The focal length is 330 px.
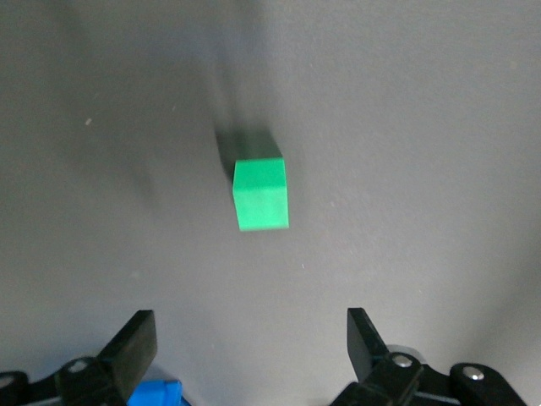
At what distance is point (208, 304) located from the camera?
1.151 ft

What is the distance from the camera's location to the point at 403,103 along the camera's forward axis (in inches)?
8.22

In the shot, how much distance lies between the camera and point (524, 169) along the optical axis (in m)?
0.245

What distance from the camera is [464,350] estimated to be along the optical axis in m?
0.439

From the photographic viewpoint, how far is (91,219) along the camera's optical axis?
266 mm

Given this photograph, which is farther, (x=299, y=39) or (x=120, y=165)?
(x=120, y=165)

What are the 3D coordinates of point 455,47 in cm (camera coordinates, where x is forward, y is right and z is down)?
(18.7, 10.5, -9.2)

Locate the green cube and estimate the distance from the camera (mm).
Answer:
(260,194), 214 mm

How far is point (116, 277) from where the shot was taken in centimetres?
31.6

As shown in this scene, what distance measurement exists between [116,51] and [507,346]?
0.548 metres

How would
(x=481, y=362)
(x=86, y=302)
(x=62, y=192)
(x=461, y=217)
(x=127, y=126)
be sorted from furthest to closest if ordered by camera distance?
(x=481, y=362) > (x=86, y=302) > (x=461, y=217) > (x=62, y=192) > (x=127, y=126)

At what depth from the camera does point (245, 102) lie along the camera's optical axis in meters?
0.206

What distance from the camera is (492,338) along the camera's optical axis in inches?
16.51

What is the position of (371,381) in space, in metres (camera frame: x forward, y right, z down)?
(0.094, 0.028, 0.050)

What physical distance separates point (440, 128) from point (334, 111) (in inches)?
2.98

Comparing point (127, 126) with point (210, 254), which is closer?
point (127, 126)

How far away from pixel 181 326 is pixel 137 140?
0.240 m

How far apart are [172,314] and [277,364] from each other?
176mm
